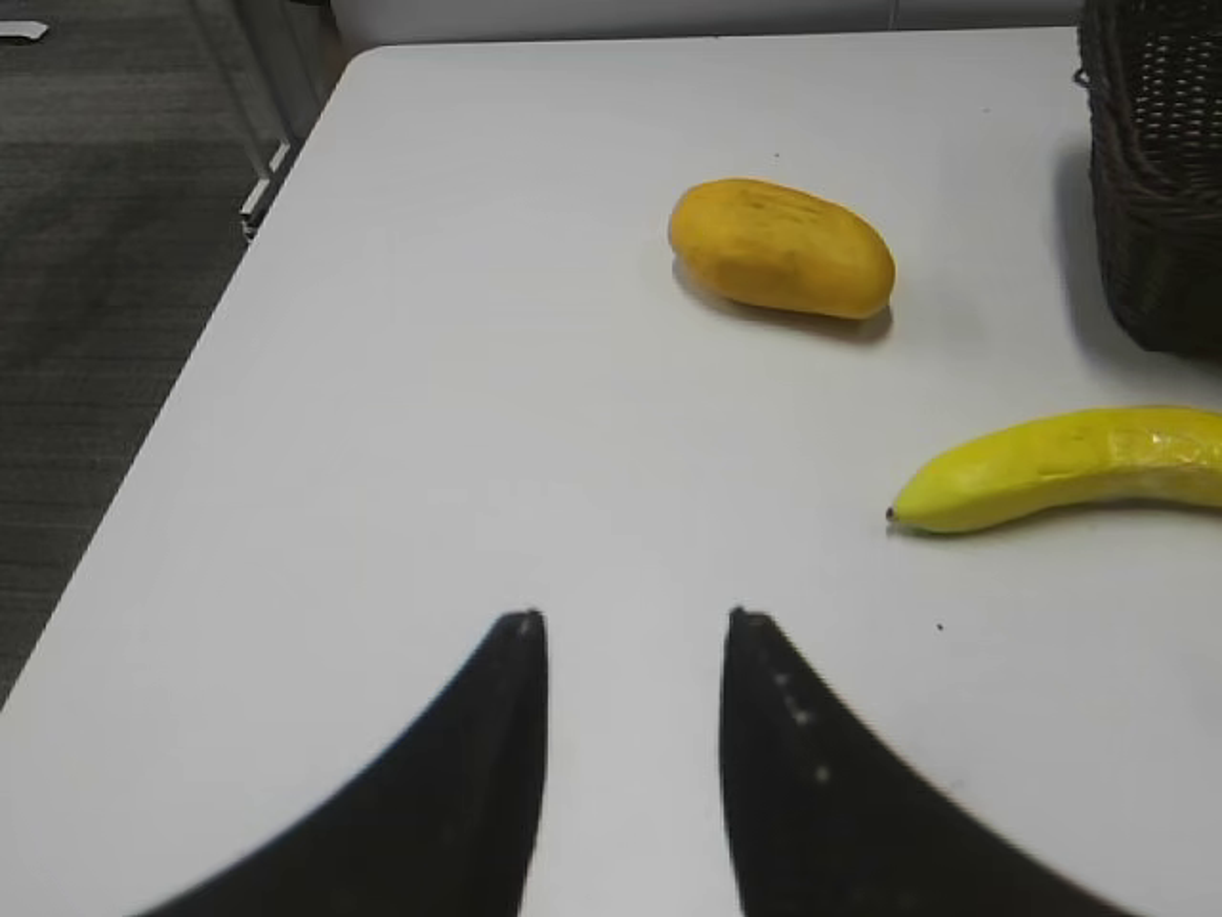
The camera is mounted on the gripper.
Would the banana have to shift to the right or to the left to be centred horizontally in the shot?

Left.

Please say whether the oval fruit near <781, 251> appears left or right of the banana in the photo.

Left.

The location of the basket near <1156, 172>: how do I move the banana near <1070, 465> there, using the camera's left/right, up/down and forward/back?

Right 3.6 centimeters, up 11.0 centimeters, forward 0.8 centimeters.

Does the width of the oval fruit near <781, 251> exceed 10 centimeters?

Nope.

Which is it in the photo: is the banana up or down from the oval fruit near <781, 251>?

Down.

